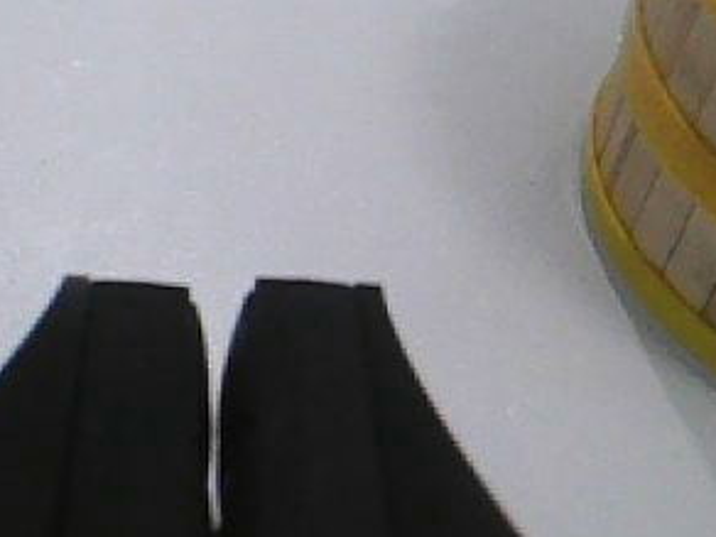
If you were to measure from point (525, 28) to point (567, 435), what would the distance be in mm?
204

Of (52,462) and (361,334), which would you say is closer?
(52,462)

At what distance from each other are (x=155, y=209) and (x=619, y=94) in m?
0.17

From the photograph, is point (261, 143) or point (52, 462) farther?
point (261, 143)

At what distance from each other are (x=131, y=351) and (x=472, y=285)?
0.34m

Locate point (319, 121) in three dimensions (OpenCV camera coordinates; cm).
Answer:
(-1.5, -5.8, 47.6)

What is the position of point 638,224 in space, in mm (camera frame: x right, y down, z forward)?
(95, -16, 426)

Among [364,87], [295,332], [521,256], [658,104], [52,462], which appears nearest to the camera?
[52,462]

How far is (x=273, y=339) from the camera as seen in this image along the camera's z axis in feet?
0.34

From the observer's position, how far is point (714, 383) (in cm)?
42.0

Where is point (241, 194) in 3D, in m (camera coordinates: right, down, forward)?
(-0.043, -0.027, 0.445)

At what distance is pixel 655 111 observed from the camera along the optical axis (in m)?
0.40

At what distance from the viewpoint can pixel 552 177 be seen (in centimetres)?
47.4

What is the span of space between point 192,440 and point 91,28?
0.43 m

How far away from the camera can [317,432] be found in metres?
0.09

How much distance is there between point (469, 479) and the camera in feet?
0.30

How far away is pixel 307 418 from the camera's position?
0.09 metres

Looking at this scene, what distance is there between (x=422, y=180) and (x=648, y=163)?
0.287ft

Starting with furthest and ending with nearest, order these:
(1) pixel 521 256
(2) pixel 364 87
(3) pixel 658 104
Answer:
(2) pixel 364 87, (1) pixel 521 256, (3) pixel 658 104

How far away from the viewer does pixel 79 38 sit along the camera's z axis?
0.49 m

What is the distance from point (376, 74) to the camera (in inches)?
19.65

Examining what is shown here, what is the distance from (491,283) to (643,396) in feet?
0.20

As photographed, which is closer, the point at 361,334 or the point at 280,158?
the point at 361,334
